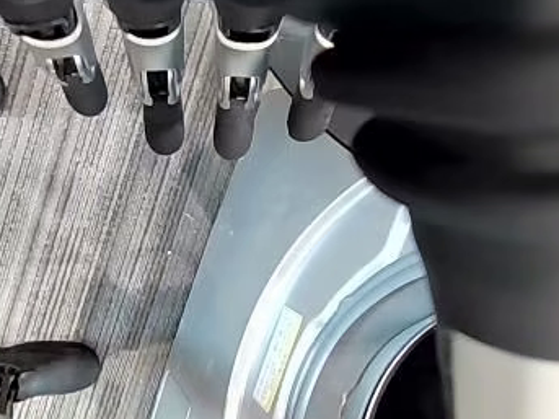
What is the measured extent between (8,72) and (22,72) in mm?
13

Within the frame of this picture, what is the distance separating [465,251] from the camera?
7.8 centimetres

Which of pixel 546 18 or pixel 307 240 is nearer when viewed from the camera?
pixel 546 18

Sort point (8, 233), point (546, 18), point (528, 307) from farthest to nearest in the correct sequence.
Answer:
point (8, 233)
point (528, 307)
point (546, 18)

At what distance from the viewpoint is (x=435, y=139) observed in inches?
2.82

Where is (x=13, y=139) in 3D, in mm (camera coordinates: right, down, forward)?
(-296, -79, 542)

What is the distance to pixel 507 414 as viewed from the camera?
0.324ft

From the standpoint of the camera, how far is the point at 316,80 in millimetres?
77

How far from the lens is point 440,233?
7.8 centimetres

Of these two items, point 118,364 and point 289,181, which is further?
point 118,364

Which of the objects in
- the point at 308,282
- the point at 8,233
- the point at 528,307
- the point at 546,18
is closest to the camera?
the point at 546,18

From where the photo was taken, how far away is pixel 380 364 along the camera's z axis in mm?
406

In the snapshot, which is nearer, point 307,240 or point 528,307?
point 528,307

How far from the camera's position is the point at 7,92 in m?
0.530

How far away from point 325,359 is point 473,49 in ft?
1.212

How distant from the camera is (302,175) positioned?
1.621 ft

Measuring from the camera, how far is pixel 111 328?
2.103ft

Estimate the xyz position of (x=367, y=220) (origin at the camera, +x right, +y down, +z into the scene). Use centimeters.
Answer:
(6.8, 0.9, 41.2)

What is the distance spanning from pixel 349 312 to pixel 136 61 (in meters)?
0.292

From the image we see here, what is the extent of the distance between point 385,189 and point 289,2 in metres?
0.031

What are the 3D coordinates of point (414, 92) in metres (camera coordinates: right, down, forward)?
(0.017, -0.015, 0.067)

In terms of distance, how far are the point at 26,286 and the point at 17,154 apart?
159mm
